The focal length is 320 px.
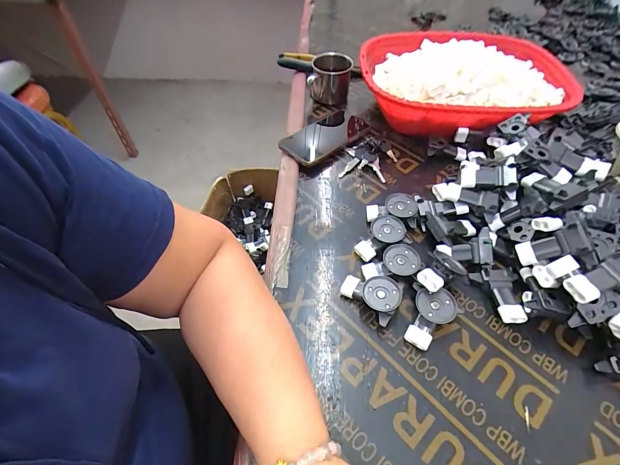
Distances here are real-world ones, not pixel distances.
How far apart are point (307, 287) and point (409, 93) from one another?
15.72 inches

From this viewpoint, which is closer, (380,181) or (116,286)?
(116,286)

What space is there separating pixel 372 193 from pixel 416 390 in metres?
0.273

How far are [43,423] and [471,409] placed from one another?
1.122 feet

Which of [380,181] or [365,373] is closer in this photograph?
[365,373]

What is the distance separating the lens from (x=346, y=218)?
45.4cm

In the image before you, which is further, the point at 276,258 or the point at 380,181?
the point at 380,181

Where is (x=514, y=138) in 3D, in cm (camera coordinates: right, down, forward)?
(29.9, -13.8, 46.5)

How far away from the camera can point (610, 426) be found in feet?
0.994

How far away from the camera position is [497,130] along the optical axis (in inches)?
19.05

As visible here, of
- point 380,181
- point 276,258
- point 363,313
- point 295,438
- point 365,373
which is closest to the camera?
point 295,438

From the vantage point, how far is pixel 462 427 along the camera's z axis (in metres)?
0.303

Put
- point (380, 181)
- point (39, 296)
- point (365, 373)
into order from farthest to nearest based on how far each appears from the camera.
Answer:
1. point (380, 181)
2. point (365, 373)
3. point (39, 296)

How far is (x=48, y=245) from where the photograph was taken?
0.678 feet

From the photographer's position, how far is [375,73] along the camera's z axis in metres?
0.629

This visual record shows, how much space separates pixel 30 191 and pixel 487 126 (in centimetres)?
56.5

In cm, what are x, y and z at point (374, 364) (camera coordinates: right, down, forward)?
(6.9, 13.9, 33.6)

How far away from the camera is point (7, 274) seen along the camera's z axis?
17.7 cm

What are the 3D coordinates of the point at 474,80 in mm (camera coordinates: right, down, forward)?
(279, -258, 539)

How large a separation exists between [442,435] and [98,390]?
0.292 metres

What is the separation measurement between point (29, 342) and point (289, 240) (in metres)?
0.281

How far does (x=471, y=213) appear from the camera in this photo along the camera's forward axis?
0.431 metres

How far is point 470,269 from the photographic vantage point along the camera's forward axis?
15.48 inches
